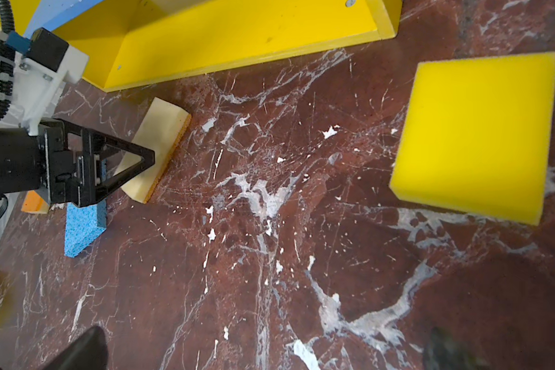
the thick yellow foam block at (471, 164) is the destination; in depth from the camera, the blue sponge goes closer
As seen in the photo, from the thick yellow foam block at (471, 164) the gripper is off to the left.
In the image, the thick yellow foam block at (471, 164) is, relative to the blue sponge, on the right.
